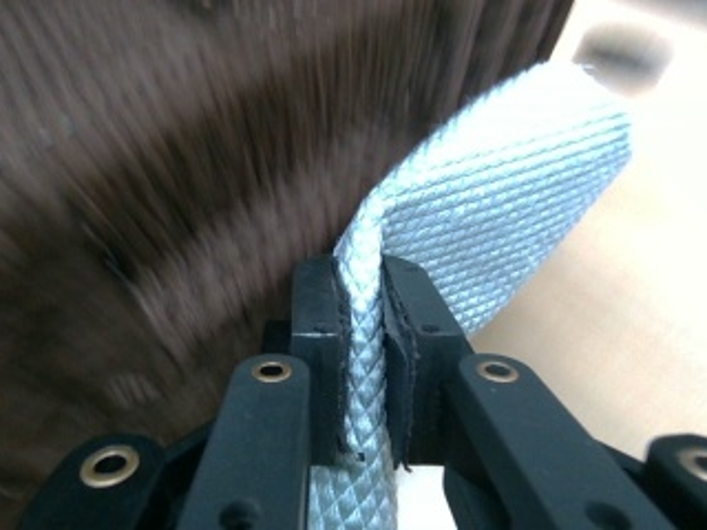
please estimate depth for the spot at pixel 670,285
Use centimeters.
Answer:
19.5 cm
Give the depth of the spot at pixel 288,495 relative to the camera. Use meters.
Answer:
0.050 m
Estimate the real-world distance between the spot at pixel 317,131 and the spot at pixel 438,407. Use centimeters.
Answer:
6.1 cm
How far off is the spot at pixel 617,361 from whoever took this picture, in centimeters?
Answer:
17.5 cm
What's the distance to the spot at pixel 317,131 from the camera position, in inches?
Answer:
4.0 in
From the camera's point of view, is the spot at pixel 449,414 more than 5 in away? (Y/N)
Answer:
N
